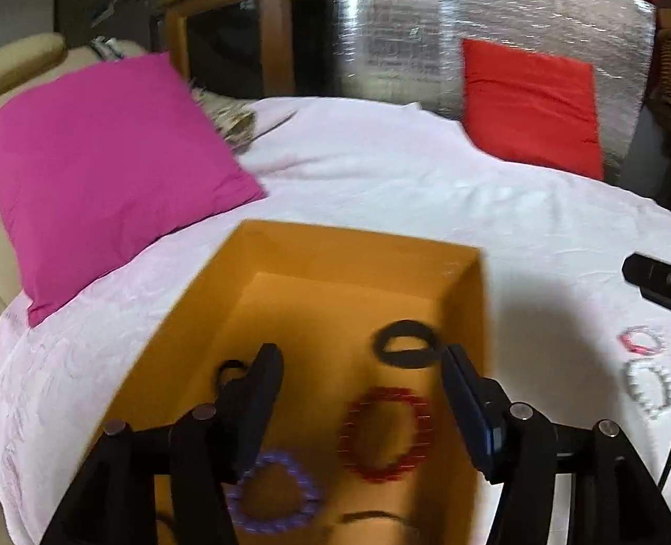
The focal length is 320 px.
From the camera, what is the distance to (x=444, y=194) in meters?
0.426

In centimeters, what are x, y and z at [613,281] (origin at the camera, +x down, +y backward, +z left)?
(1.2, -25.9, -31.0)

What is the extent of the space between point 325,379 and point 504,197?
370 mm

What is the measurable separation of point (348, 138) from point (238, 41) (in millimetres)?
520

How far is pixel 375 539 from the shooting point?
0.421 feet

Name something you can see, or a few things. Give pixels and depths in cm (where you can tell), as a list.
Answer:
- orange box [464,285]: 22.5 cm
- red bead bracelet [386,435]
- black band [405,350]

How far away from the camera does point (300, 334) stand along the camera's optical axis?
24.1cm

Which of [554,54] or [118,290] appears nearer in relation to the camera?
[118,290]

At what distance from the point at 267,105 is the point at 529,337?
1.961 ft

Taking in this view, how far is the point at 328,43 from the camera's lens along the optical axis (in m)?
0.790

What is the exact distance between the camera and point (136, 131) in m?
0.337

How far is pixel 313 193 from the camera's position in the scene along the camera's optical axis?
450mm

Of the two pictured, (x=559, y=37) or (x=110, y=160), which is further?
(x=559, y=37)

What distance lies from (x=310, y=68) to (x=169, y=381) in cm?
90.3

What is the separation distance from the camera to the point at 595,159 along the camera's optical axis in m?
0.568

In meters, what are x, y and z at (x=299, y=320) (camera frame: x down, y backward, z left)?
(0.038, -0.251, 0.029)

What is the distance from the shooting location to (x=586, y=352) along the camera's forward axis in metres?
0.204

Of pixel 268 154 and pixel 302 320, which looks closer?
pixel 302 320
